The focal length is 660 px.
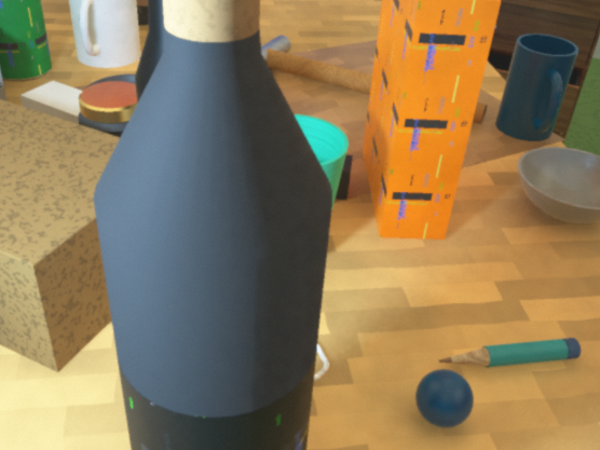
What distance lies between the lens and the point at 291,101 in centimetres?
82.9

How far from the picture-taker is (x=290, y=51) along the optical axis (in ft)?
3.159

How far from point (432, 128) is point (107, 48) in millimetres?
506

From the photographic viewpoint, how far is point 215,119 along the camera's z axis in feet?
0.672

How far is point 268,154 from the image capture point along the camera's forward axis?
0.214 meters

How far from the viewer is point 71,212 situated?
1.482 feet

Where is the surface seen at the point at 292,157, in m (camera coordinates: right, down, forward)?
(-0.002, -0.023, 0.222)

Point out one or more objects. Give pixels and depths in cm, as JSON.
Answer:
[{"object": "bowl", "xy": [575, 185], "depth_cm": 69.3}, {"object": "box", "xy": [425, 91], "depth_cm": 52.5}, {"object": "mug", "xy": [104, 14], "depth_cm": 83.8}, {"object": "ball", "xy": [444, 398], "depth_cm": 42.6}]

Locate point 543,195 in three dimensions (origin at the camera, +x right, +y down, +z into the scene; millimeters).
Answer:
(229, -27, 622)

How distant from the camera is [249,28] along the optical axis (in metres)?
0.202

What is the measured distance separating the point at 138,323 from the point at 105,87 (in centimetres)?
40.9

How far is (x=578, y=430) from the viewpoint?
1.486 ft

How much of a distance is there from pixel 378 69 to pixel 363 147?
0.108 m

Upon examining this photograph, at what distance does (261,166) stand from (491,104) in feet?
2.328

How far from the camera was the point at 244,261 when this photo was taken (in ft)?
0.701
